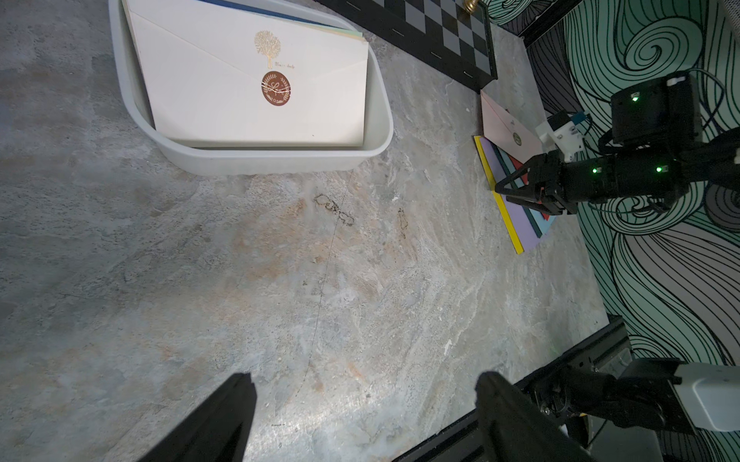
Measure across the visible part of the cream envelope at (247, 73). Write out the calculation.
True size ≈ 21.1 cm
Edges: (142, 73), (366, 73)
Size in pixels = 366 - 142 = 224 px
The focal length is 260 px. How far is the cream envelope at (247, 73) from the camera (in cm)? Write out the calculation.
Depth = focal length * true size / size in pixels = 260 * 21.1 / 224 = 24.5 cm
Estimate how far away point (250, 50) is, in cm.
24.2
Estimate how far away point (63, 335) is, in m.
0.19
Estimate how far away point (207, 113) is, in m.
0.24
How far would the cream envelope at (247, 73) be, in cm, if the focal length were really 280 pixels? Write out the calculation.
Depth = focal length * true size / size in pixels = 280 * 21.1 / 224 = 26.4 cm
